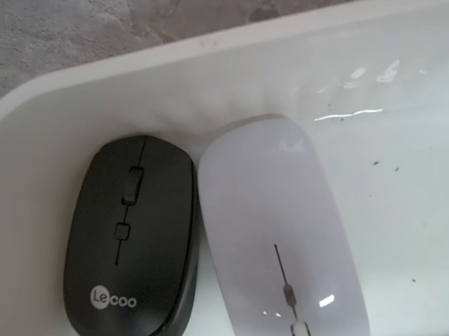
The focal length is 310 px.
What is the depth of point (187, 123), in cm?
14.0
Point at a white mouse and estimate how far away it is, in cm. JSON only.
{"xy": [276, 236], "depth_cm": 12.8}
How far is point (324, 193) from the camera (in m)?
0.131
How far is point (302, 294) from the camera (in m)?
0.124
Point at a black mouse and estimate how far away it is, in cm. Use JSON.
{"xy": [131, 259], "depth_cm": 12.8}
